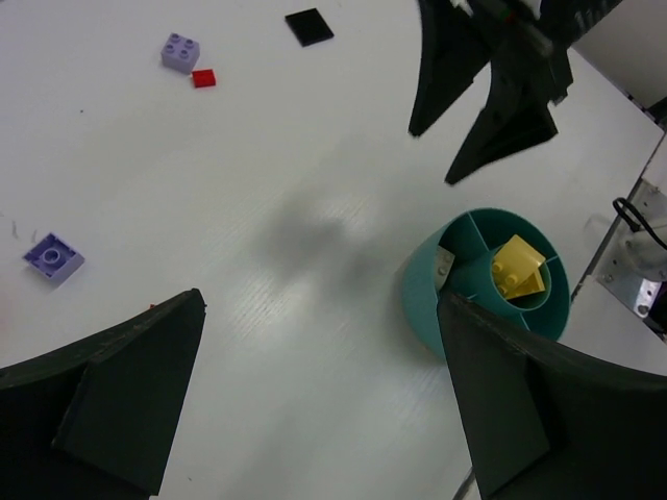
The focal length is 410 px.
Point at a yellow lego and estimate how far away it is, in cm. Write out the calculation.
Position in the image: (518, 268)
Edges: (495, 285), (536, 251)
Span in pixels = √((536 - 495)² + (285 - 251)²) = 53 px
True span ≈ 4.4 cm
Distance from the camera = focal length × true span / span in pixels = 410 × 4.4 / 53 = 34.0 cm
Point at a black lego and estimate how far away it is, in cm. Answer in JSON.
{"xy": [310, 26], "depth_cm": 52.6}
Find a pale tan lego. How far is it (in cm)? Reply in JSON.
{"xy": [445, 263], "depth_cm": 42.1}
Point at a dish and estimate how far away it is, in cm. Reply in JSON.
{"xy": [422, 304], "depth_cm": 37.8}
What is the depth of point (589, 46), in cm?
70.4
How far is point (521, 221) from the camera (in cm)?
40.8
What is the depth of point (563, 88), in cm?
23.8
